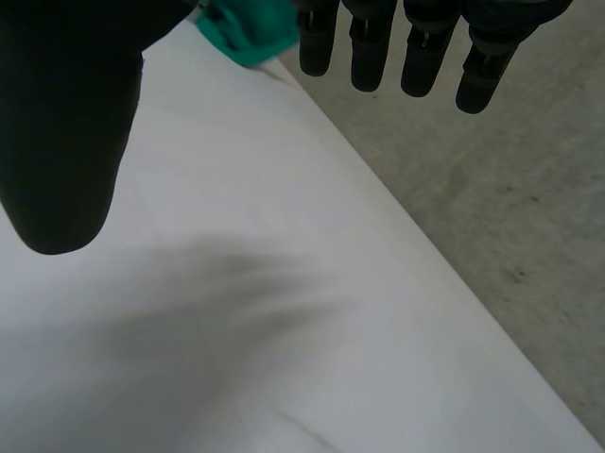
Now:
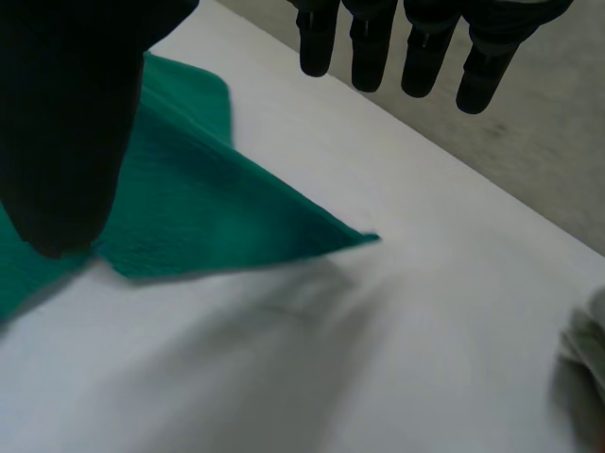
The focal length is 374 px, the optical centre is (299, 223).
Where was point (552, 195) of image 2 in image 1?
[557, 359]
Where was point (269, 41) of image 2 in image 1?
[324, 116]
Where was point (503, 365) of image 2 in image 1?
out of view
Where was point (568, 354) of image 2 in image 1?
out of view
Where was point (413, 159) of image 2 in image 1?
[435, 276]
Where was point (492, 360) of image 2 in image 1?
out of view
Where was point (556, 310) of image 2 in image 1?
out of view
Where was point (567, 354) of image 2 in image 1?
out of view
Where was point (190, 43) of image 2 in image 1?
[257, 92]
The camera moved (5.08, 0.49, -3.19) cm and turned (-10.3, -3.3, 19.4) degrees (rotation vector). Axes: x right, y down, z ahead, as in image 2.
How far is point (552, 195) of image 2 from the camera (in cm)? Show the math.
Match in image 1: (557, 359)
Lens distortion: small
Without the rotation = (557, 359) rotated by (10.3, 3.3, -19.4) degrees = (602, 196)
Parallax in x = 602 - 552 = 50 px
Pixels from centre = 602 - 299 = 303 px
Depth = (focal length * move right - pixels from centre * move ahead) / parallax = (374 * 5.08 - 303 * (-3.19)) / 50 = (1899.92 - (-966.57)) / 50 = 2866.49 / 50 = 57.3 cm
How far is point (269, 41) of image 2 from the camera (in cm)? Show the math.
Match in image 1: (324, 116)
Lens distortion: small
Without the rotation = (324, 116) rotated by (10.3, 3.3, -19.4) degrees = (296, 33)
Parallax in x = 296 - 269 = 27 px
Pixels from centre = 296 - 299 = -3 px
Depth = (focal length * move right - pixels from centre * move ahead) / parallax = (374 * 5.08 - (-3) * (-3.19)) / 27 = (1899.92 - 9.57) / 27 = 1890.35 / 27 = 70.0 cm
